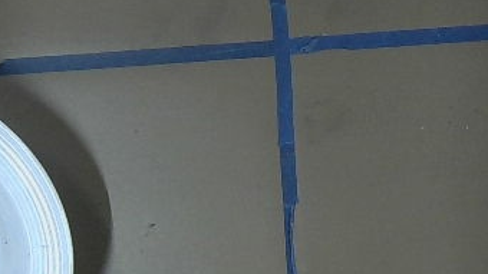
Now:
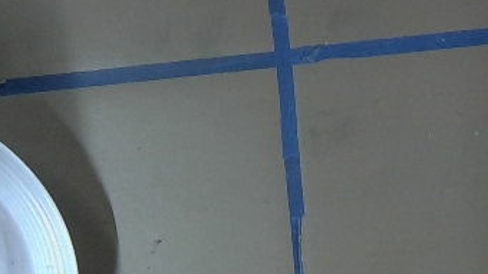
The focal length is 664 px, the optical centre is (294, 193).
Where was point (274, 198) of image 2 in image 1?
[268, 185]
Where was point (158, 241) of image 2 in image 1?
[152, 225]
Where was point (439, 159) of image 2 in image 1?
[431, 152]
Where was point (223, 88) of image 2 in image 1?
[221, 74]
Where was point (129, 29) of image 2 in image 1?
[131, 13]
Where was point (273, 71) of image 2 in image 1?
[271, 59]
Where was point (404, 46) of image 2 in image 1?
[399, 39]
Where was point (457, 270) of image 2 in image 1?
[444, 261]
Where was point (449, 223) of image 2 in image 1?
[439, 214]
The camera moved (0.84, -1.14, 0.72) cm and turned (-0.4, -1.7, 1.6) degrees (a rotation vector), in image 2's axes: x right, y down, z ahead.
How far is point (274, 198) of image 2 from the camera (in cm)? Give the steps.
Same point in image 1: (268, 185)
Lens distortion: small
With the camera's turn undone = (268, 185) rotated by (0.4, 1.7, -1.6) degrees = (287, 181)
Disparity in y = 181 - 198 = -17 px
Pixels from centre = 181 - 193 = -12 px
Depth = (focal length * move down - pixels from centre * move ahead) / disparity = (664 * (-1.14) - (-12) * 0.72) / (-17) = (-756.96 - (-8.64)) / (-17) = -748.32 / (-17) = 44.0 cm
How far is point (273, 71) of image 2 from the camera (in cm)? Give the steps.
Same point in image 1: (271, 59)
Lens distortion: small
With the camera's turn undone = (271, 59) rotated by (0.4, 1.7, -1.6) degrees = (287, 55)
Disparity in y = 55 - 71 = -16 px
Pixels from centre = 55 - 193 = -138 px
Depth = (focal length * move down - pixels from centre * move ahead) / disparity = (664 * (-1.14) - (-138) * 0.72) / (-16) = (-756.96 - (-99.36)) / (-16) = -657.6 / (-16) = 41.1 cm
